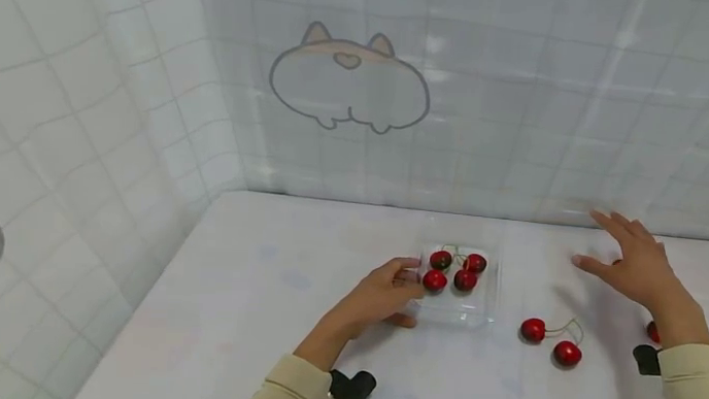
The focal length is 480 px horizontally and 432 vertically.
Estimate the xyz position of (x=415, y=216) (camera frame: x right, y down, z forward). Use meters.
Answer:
(0.097, 0.030, 0.757)

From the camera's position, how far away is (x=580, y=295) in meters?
0.638

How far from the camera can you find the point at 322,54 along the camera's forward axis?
1.962 ft

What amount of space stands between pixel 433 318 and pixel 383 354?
0.081 meters

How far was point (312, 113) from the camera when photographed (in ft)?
2.231

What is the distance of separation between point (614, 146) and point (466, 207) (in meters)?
0.253

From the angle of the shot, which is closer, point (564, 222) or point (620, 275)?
point (620, 275)

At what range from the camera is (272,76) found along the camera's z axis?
0.652 m

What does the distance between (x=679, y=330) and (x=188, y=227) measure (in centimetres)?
69.1

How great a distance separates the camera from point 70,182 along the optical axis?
57.2 cm

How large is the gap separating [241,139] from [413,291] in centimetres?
37.6

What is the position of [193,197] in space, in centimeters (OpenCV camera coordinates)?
(-24.3, -0.6, 80.6)

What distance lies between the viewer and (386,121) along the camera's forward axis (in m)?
0.656

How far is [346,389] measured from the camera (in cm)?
52.9

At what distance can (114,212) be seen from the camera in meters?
0.655

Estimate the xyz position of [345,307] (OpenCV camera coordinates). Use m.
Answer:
(-0.008, 0.135, 0.566)

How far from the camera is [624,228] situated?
0.564 metres

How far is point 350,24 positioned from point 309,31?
0.172ft

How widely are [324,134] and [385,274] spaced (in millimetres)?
241

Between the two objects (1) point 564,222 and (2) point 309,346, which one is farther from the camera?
(1) point 564,222
